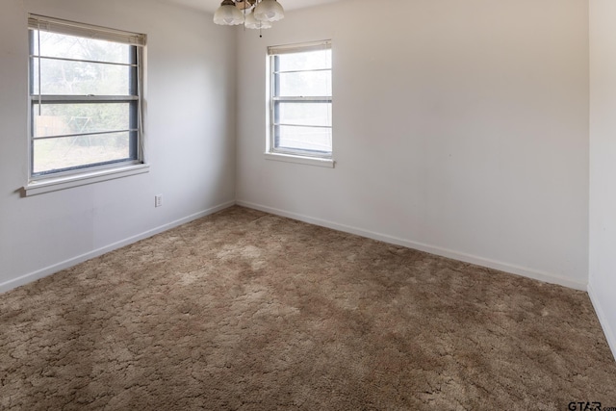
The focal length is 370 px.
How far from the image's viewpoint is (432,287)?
114 inches

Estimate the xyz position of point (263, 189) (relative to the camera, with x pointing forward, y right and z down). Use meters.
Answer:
(4.81, -0.58, -0.21)

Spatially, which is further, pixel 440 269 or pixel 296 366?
pixel 440 269

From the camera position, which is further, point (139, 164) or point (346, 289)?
point (139, 164)

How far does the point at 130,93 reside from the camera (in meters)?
3.65

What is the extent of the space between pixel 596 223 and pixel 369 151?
1.98 metres

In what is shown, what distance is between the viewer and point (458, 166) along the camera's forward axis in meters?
3.30

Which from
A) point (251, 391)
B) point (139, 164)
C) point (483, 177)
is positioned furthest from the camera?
point (139, 164)

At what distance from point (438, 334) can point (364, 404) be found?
2.58ft

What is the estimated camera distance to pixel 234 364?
2002 mm

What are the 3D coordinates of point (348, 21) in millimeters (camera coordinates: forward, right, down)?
(3758, 415, -1866)

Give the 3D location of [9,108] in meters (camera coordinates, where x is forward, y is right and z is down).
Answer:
(2.67, -2.15, -0.70)

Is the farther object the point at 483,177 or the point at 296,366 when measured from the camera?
the point at 483,177

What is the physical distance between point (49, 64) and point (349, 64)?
8.71ft

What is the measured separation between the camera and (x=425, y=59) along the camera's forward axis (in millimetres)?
3342

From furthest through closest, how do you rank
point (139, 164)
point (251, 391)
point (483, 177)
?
point (139, 164) → point (483, 177) → point (251, 391)

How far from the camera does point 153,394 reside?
179 centimetres

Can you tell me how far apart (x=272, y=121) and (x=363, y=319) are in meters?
2.96

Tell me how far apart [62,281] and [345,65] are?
10.6ft

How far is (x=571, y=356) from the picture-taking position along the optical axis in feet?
6.84

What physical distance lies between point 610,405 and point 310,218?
3139 millimetres

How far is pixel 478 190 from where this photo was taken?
3227 mm

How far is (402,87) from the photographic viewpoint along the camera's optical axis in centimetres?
351
